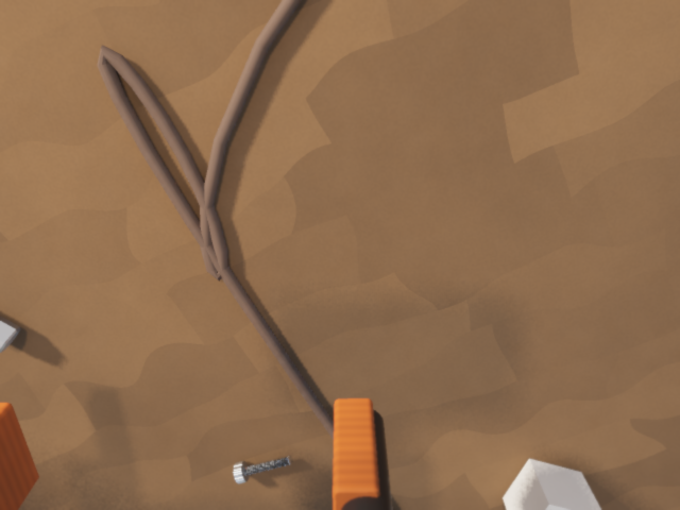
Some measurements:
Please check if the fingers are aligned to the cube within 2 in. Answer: Nope
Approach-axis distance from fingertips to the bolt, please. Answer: About 1.6 in
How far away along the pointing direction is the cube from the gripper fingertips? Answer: About 1.3 in
